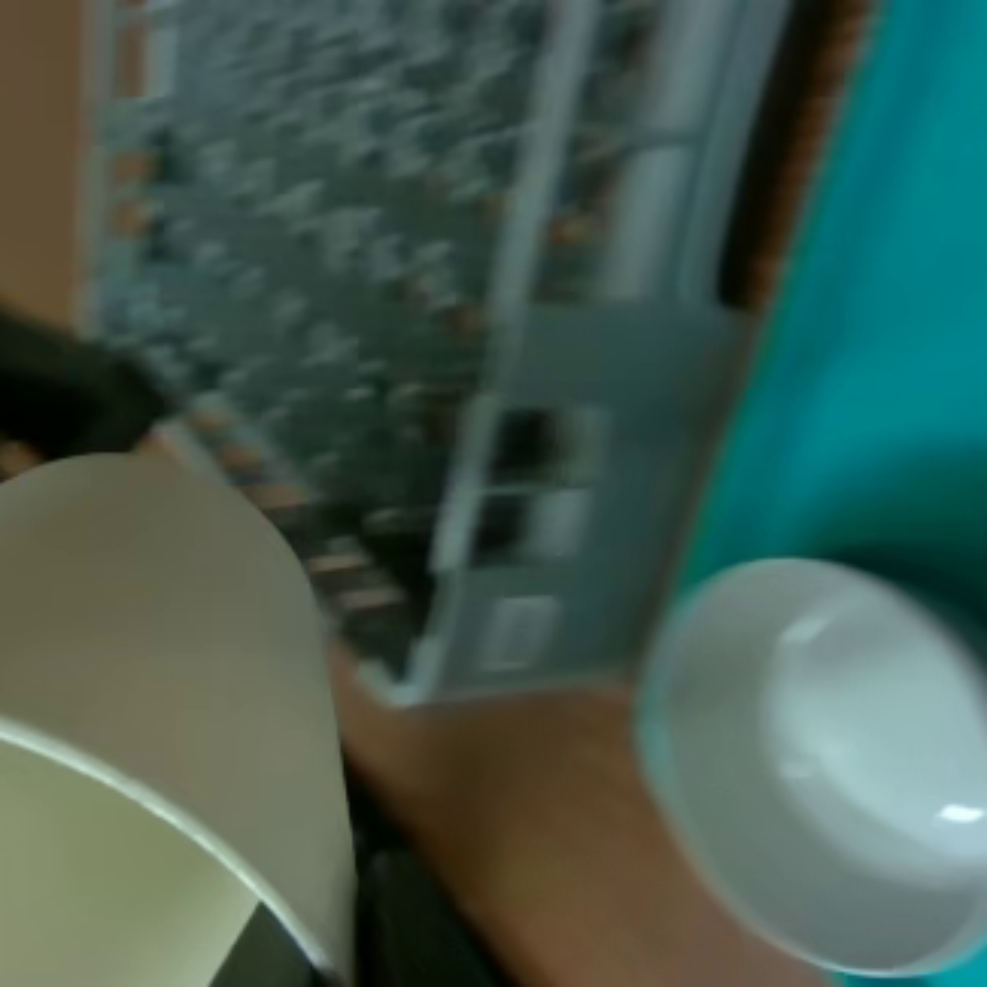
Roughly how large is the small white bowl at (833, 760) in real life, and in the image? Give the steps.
Real size ≈ 12.0 cm
Edge pixels: (714, 579), (965, 955)
Size in pixels = √((965 - 714)² + (955 - 579)²) = 452 px
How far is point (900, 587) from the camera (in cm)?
30.2
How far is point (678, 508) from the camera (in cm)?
37.0
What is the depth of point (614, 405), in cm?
33.6
